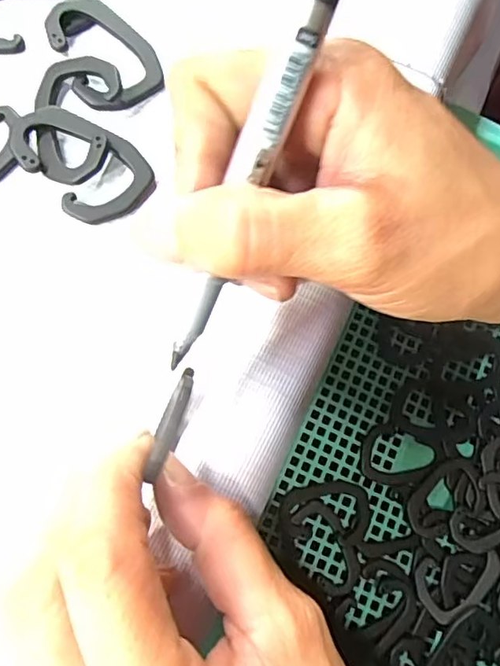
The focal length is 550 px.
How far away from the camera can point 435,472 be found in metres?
0.33

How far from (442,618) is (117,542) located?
0.27 meters

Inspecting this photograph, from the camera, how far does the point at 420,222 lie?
123 mm

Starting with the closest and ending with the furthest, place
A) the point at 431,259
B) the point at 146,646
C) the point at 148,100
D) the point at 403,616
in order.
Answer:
the point at 146,646
the point at 431,259
the point at 148,100
the point at 403,616

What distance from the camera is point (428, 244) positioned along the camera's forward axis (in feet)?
0.41

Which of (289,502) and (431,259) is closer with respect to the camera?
(431,259)

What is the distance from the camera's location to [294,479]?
1.059 ft

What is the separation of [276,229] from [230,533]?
0.08 m

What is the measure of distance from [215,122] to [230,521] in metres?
0.10

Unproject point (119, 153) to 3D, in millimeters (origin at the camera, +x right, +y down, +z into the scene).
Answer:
(-49, -67, 206)

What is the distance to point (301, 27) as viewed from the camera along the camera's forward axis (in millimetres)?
115

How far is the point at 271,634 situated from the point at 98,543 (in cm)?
4.8

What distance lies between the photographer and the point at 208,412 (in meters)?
0.18

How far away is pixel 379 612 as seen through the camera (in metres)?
0.31

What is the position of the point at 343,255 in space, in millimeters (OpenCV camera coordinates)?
(21, -17, 120)

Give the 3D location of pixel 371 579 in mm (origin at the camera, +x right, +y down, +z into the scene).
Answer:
(70, 143, 317)

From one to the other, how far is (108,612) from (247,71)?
0.403 feet

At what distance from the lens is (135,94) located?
0.21 meters

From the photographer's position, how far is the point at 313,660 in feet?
0.42

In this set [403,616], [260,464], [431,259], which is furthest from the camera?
[403,616]

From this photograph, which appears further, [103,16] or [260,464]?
[103,16]

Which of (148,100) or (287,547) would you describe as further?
(287,547)
